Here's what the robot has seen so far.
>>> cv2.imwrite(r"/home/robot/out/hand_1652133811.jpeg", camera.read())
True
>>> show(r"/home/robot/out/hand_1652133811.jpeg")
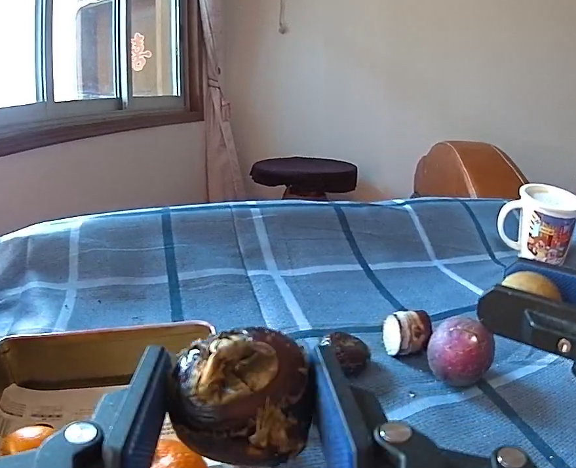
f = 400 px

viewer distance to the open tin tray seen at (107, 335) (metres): 0.230
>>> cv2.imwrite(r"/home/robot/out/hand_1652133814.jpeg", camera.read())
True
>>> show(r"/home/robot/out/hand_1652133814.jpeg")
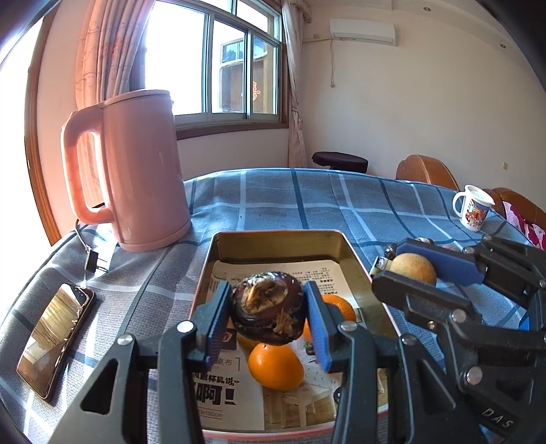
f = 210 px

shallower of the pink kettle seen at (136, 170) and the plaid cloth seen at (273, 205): pink kettle
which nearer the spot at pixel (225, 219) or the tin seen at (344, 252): tin seen at (344, 252)
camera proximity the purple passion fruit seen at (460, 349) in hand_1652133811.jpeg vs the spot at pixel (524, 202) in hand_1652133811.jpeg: purple passion fruit seen at (460, 349) in hand_1652133811.jpeg
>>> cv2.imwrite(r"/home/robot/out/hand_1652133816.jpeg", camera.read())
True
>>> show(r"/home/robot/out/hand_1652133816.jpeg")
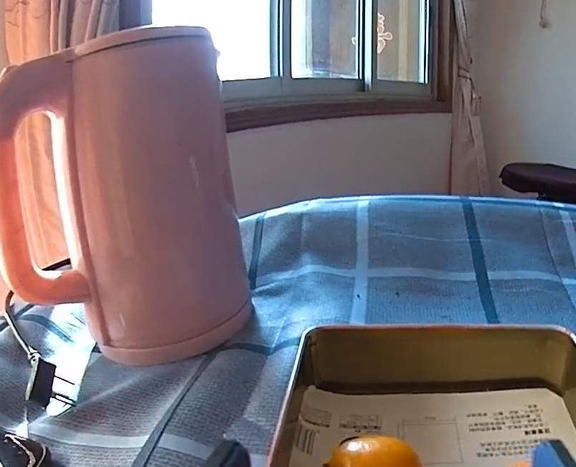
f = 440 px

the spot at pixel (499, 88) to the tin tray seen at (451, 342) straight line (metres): 2.543
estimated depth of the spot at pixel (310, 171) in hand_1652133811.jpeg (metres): 2.115
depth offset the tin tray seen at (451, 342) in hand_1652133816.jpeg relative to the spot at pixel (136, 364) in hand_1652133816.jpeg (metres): -0.078
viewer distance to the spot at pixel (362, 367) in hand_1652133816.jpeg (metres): 0.233
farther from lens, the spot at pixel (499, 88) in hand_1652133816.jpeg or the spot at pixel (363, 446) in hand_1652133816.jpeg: spot at pixel (499, 88) in hand_1652133816.jpeg
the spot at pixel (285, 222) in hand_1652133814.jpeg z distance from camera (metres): 0.343
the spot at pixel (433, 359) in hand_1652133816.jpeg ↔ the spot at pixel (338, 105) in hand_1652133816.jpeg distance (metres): 1.466
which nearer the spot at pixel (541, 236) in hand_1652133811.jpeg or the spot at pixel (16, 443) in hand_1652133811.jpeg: spot at pixel (16, 443) in hand_1652133811.jpeg
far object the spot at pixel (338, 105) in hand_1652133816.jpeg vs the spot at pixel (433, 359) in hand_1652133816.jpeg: spot at pixel (338, 105) in hand_1652133816.jpeg
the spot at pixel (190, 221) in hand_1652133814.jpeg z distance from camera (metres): 0.341
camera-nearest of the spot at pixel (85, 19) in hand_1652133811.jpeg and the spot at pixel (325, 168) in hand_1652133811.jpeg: spot at pixel (85, 19) in hand_1652133811.jpeg
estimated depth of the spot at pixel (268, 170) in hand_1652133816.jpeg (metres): 1.380
